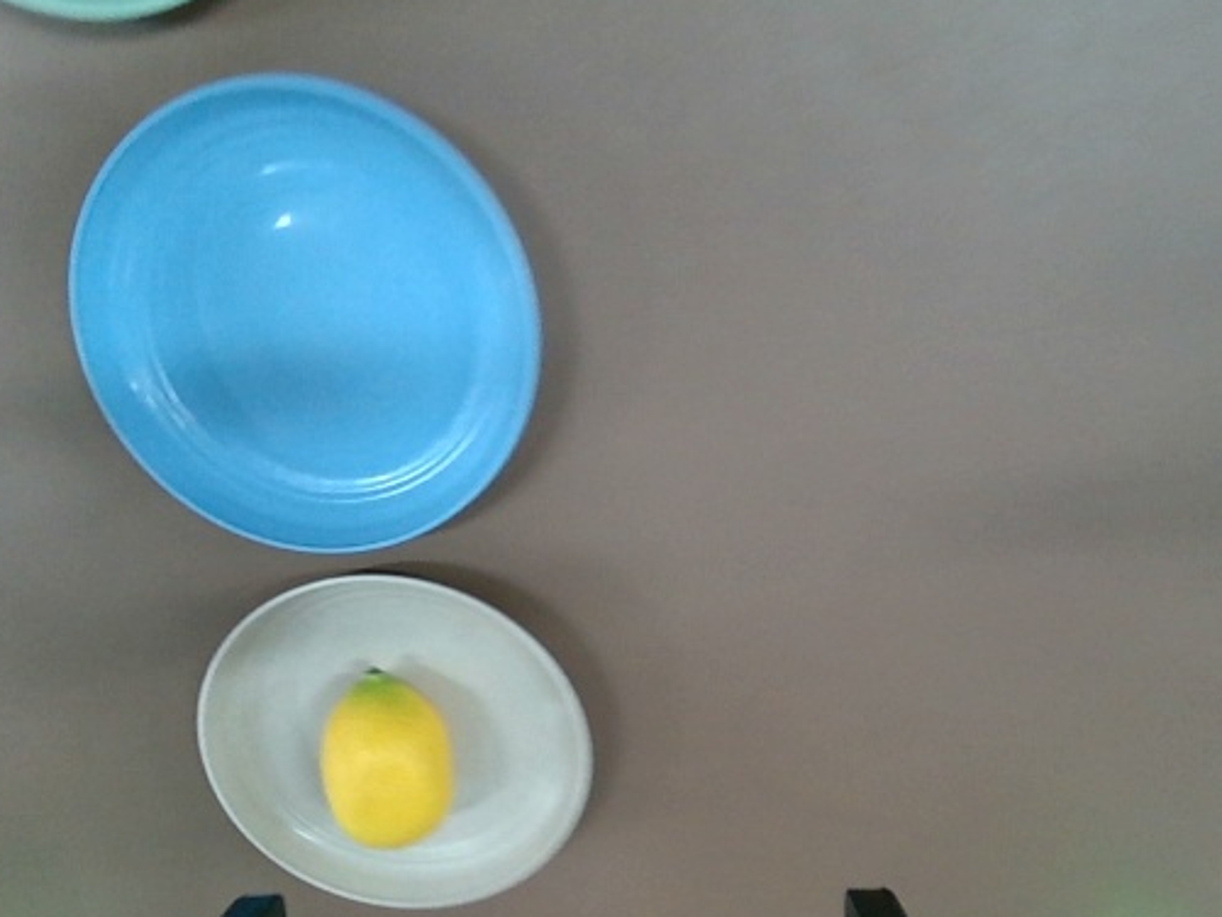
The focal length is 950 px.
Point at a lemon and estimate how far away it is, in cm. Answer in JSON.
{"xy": [386, 754], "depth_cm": 43.7}
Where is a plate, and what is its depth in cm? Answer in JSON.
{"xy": [289, 662], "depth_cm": 46.6}
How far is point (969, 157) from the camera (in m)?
0.386
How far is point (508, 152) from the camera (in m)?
0.392
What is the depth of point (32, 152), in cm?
39.7
